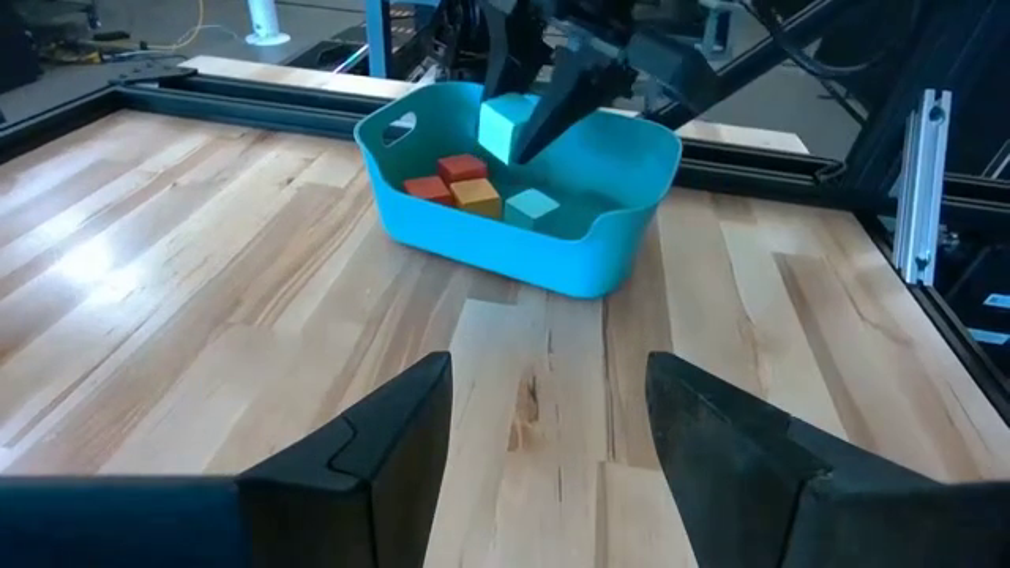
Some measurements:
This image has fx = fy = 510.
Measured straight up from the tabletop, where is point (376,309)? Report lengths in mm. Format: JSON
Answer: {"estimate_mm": 0}
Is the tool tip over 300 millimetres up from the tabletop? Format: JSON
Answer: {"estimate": false}
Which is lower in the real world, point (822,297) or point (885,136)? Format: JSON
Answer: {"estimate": "point (822,297)"}
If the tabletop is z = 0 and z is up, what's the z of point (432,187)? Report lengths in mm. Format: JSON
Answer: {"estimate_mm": 32}
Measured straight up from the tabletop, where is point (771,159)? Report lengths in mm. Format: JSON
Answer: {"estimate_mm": 19}
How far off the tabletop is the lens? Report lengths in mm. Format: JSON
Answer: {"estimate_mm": 219}
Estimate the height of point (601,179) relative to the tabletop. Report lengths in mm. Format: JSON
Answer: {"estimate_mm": 29}
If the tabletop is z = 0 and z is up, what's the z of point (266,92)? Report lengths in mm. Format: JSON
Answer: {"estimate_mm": 17}
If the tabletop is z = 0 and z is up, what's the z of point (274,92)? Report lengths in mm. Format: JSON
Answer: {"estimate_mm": 18}
